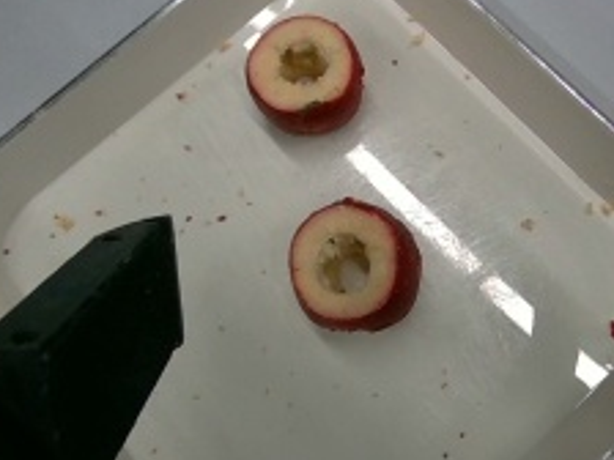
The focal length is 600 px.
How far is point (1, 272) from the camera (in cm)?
15.9
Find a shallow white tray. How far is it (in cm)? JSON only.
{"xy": [431, 425], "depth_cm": 14.0}
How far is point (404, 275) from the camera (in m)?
0.129
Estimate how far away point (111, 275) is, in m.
0.076
